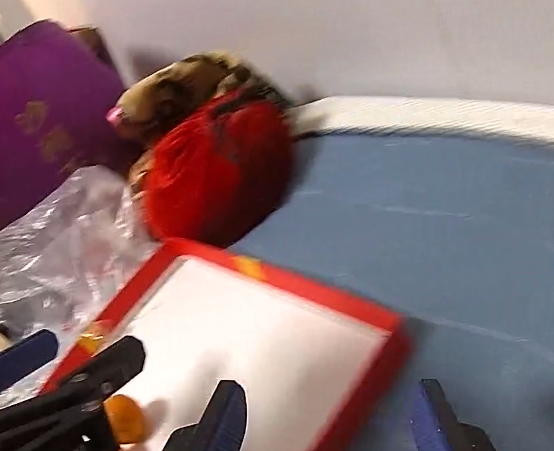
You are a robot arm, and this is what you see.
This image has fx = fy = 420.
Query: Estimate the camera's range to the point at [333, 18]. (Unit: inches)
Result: 15.8
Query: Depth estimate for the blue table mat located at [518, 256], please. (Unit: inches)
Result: 8.7
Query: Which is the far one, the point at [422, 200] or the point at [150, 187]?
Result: point at [150, 187]
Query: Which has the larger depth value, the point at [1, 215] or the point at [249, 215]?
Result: point at [1, 215]
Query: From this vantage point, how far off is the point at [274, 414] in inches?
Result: 9.2
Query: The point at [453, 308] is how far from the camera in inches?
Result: 8.9
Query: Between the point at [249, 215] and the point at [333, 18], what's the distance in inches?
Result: 8.8
